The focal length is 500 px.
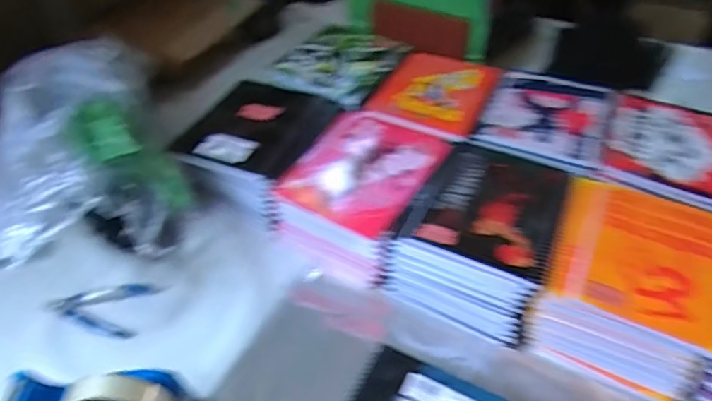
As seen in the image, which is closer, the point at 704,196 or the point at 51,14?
the point at 704,196

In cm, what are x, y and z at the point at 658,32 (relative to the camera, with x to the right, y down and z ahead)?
(111.0, -61.8, 184.5)

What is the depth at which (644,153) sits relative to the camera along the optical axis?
2.145 feet

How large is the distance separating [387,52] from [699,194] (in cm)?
50.1

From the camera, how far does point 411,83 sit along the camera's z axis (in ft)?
2.605

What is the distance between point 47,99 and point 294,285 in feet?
1.324

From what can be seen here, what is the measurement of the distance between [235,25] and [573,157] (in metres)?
0.739

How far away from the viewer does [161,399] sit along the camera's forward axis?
45.9 centimetres

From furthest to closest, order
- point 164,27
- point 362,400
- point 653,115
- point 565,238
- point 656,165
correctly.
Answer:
point 164,27 → point 653,115 → point 656,165 → point 565,238 → point 362,400

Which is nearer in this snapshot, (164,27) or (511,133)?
(511,133)

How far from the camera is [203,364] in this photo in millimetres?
566

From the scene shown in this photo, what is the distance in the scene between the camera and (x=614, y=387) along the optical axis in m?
0.530

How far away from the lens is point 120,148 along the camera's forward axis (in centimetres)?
61.1

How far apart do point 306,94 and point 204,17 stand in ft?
1.334

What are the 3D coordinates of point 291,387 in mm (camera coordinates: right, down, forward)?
(-70, 203, 548)

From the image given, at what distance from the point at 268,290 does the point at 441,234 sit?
0.768ft

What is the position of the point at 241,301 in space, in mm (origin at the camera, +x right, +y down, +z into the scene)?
(-143, 125, 626)

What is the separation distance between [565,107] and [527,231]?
269 millimetres

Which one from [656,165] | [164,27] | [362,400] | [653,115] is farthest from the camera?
[164,27]

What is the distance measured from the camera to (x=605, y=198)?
1.949 feet

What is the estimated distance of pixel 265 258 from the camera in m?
0.664

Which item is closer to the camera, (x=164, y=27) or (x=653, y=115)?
(x=653, y=115)

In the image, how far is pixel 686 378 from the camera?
488mm
